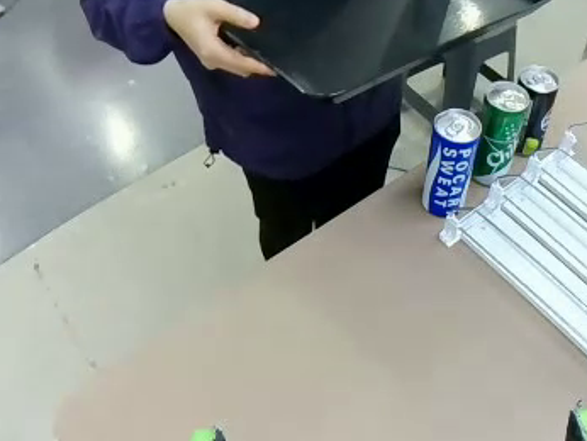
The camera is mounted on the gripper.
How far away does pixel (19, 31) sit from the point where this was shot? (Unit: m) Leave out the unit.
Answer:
2.59
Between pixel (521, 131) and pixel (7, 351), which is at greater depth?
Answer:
pixel (7, 351)
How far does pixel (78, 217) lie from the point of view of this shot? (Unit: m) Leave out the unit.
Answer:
1.89
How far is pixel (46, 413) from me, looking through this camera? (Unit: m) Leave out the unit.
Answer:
1.50
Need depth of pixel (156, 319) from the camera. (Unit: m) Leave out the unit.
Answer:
1.65
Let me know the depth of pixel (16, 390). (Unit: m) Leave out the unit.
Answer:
1.54
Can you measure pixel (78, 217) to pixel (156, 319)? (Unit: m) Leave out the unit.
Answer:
0.48
